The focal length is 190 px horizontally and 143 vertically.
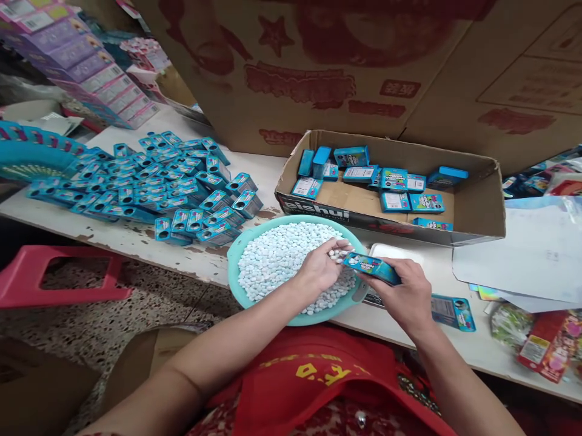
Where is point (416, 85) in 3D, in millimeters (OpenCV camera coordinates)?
(248, -348, 345)

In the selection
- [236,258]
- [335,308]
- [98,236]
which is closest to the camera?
[335,308]

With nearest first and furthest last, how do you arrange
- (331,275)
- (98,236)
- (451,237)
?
(331,275), (451,237), (98,236)

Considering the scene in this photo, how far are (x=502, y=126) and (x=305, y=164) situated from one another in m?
0.480

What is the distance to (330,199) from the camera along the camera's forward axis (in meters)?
0.601

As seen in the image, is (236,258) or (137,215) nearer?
(236,258)

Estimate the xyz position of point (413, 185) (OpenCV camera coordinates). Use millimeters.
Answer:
(388, -137, 561)

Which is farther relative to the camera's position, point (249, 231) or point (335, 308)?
point (249, 231)

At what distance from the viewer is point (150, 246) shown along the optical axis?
0.606 m

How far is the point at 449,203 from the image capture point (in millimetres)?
546

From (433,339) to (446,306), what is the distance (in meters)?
0.246

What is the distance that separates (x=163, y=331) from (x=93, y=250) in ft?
2.437

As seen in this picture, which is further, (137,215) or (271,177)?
(271,177)

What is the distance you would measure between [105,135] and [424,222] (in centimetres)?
114.9

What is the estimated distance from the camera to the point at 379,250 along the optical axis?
49.9cm

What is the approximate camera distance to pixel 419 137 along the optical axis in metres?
0.468

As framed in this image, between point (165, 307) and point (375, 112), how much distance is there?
151.8cm

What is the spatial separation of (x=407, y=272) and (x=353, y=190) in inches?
16.69

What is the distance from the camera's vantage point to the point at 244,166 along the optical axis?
2.381ft

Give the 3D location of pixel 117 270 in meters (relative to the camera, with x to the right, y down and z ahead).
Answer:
(-0.897, 0.359, 1.127)

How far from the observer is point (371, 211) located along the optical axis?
1.891 ft

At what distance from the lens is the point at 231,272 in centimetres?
44.2

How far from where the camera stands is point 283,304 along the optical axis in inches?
11.03
